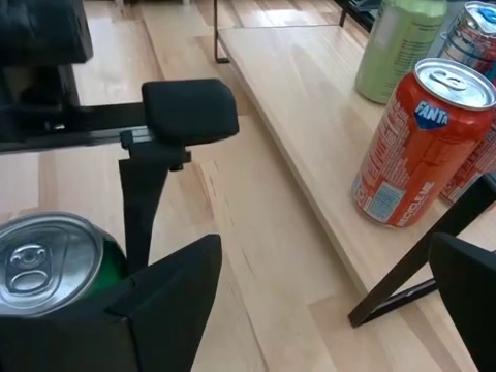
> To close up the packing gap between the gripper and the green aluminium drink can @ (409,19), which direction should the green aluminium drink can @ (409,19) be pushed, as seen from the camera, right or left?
left
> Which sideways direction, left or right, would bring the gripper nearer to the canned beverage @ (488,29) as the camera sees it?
right
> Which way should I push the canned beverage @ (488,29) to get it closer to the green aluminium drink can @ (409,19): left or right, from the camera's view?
left
